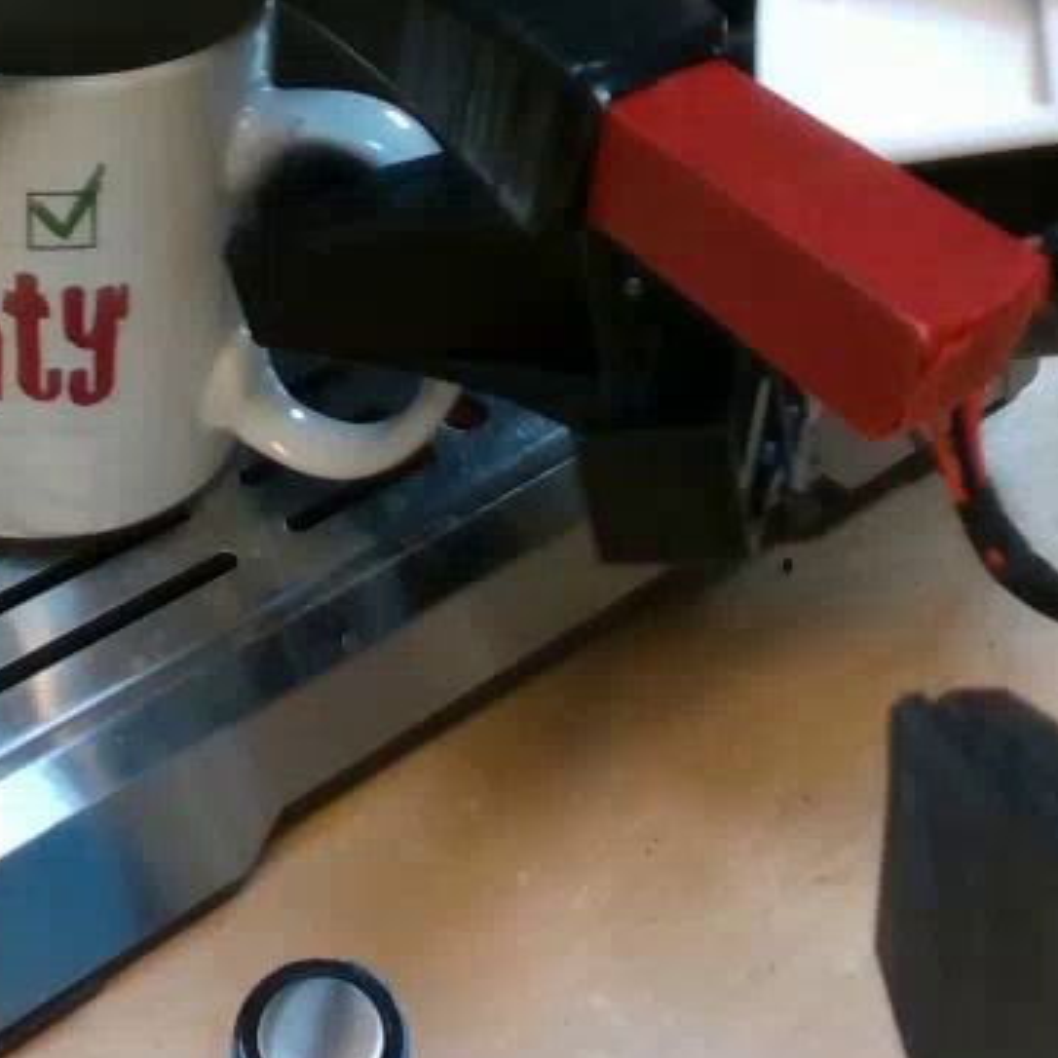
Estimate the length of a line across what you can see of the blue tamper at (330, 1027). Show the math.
Actual size ≈ 2.4 cm
Endpoints: (235, 1027), (407, 1027)
Size in the image = 407 - 235 = 172 px
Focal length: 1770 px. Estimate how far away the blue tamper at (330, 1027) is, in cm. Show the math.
Depth = focal length × actual size / size in the image = 1770 × 2.4 / 172 = 24.7 cm
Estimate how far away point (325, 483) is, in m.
0.35
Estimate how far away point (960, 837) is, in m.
0.11
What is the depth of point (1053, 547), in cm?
41.6
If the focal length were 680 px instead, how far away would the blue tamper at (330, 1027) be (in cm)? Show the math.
Depth = focal length × actual size / size in the image = 680 × 2.4 / 172 = 9.5 cm
